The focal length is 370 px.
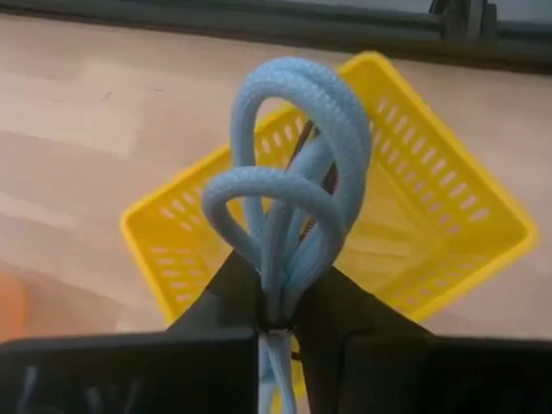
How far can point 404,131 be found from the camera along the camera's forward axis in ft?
0.669

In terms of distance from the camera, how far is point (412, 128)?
0.645 feet

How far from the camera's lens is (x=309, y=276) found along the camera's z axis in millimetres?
81

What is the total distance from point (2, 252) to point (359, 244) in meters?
0.248

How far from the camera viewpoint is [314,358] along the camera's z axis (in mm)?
73

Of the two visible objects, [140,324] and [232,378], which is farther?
[140,324]

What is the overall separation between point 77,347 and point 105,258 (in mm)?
233

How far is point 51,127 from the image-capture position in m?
0.277

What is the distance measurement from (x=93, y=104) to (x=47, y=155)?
2.08 inches

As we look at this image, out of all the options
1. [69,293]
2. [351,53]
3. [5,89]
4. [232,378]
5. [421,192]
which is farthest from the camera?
[5,89]

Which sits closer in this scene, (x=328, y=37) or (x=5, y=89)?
(x=328, y=37)

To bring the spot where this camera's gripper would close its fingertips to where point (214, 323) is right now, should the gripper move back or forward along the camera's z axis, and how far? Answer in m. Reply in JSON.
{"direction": "back", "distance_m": 0.048}

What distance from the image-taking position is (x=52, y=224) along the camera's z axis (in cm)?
25.5

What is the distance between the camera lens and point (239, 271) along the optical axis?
8.5 centimetres

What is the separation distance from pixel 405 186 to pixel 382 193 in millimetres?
14

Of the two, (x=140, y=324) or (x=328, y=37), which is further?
(x=328, y=37)

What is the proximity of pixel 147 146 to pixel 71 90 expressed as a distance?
88 millimetres

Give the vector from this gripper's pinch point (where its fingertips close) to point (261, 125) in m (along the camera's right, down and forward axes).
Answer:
(-0.009, -0.061, 0.089)

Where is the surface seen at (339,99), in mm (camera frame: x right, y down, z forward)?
(12, -20, 72)

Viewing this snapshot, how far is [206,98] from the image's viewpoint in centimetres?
26.8

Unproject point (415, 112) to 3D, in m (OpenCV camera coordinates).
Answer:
(0.068, -0.047, 0.190)

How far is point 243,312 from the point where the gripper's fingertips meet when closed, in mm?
44

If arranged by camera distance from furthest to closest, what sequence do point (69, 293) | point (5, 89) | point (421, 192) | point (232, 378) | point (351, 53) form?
point (5, 89) > point (351, 53) > point (69, 293) > point (421, 192) > point (232, 378)

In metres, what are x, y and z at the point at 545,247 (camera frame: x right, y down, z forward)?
(0.148, 0.022, 0.217)

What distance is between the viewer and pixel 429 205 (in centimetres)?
21.7

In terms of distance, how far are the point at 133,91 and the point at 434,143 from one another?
0.213m

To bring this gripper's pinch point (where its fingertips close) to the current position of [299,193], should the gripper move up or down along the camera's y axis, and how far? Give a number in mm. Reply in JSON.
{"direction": "up", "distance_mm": 21}
